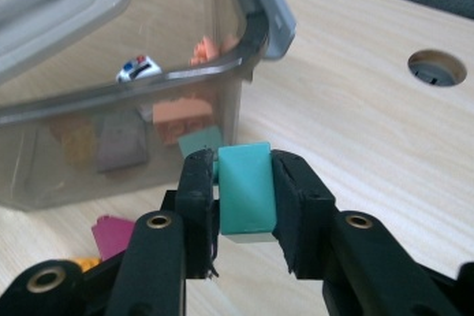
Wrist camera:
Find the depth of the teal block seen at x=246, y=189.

3.8 in

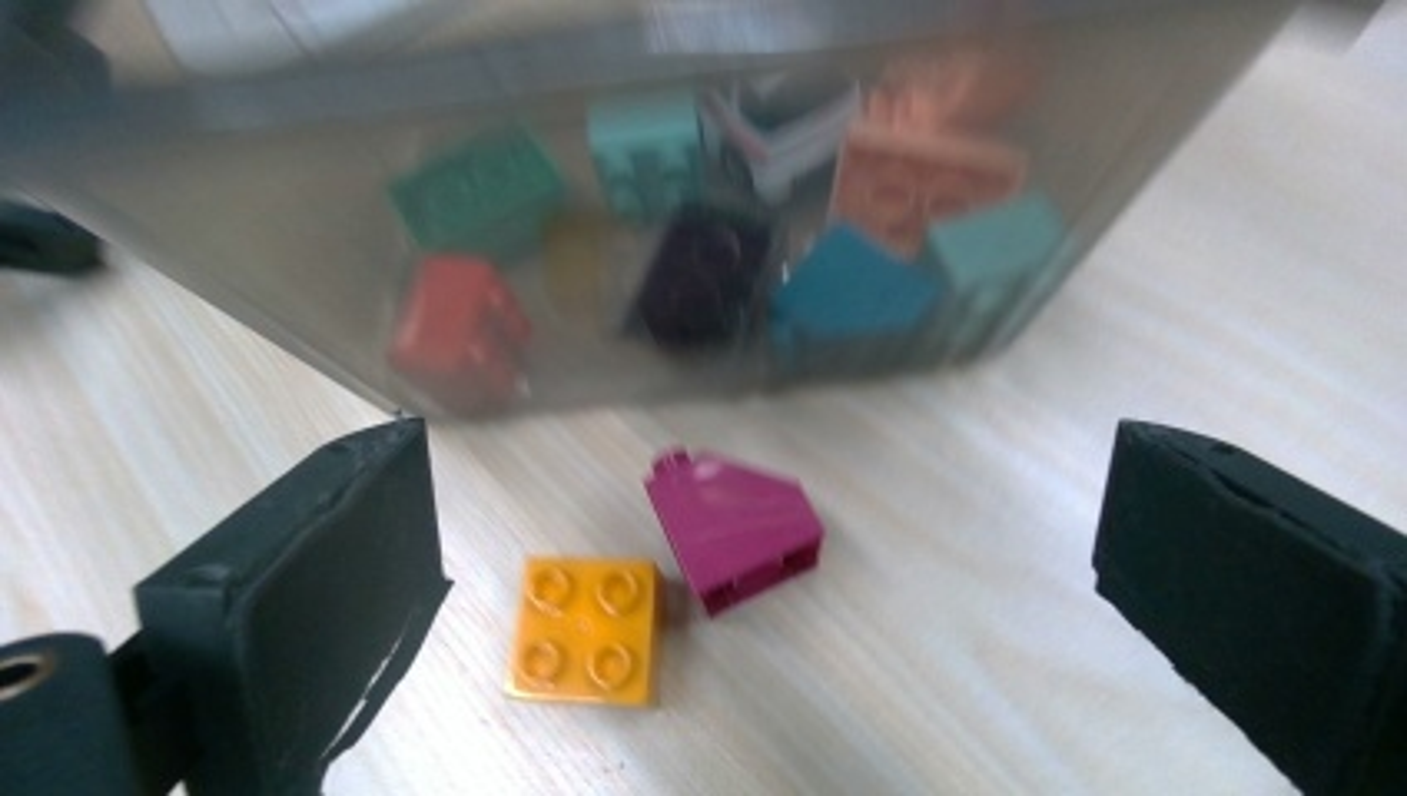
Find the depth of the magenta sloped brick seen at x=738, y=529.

6.2 in

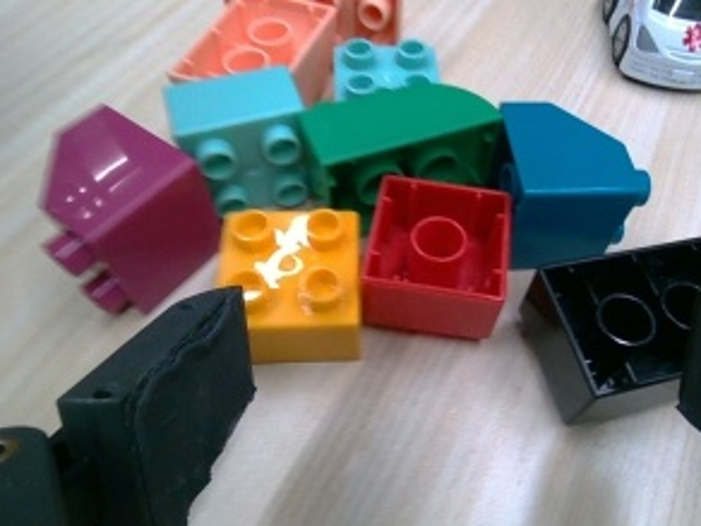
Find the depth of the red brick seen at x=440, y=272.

4.8 in

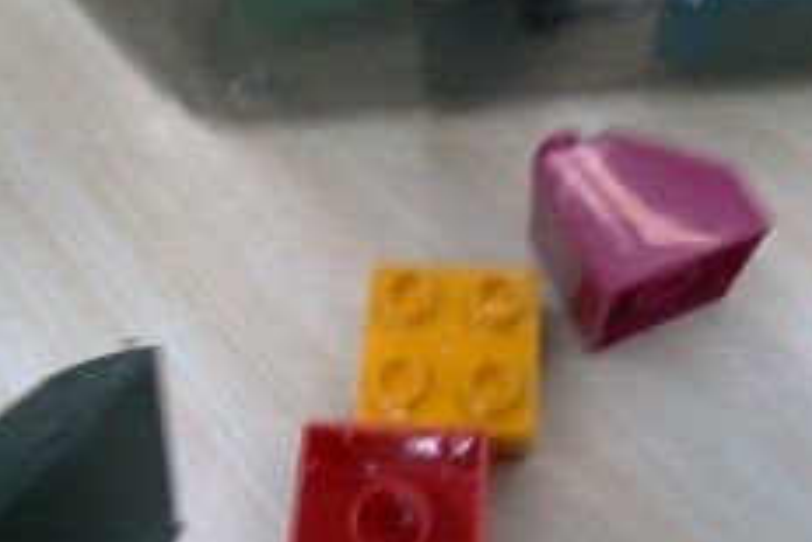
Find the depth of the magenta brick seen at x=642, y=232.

5.1 in

